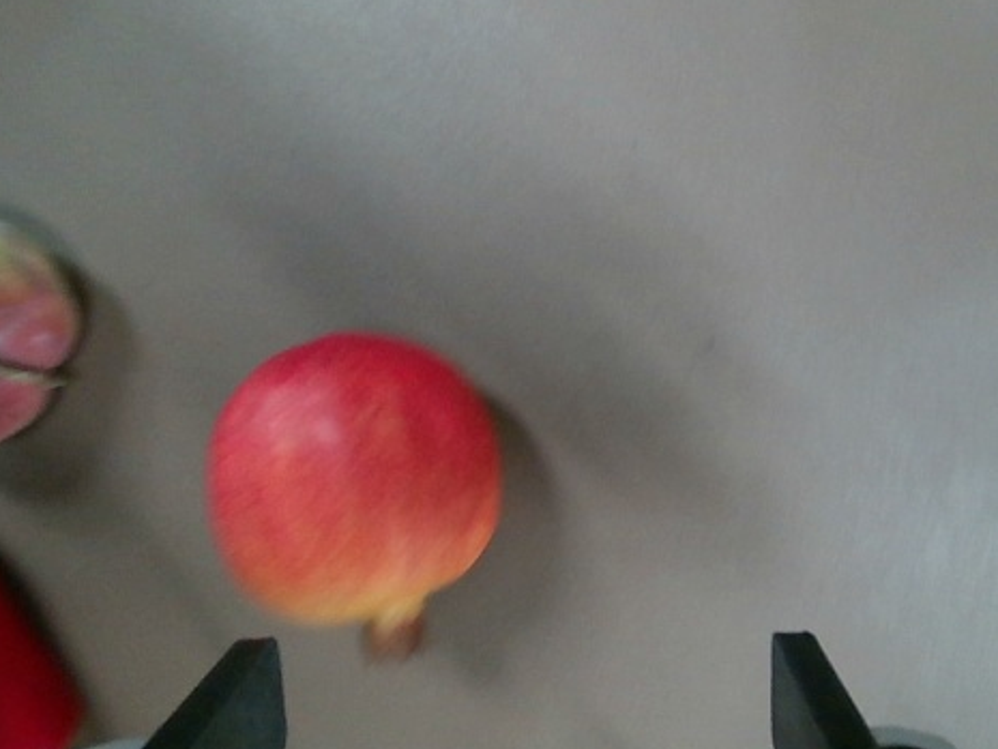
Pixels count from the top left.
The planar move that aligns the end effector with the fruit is 43 mm left and 27 mm up.
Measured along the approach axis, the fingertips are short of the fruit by 37 mm.
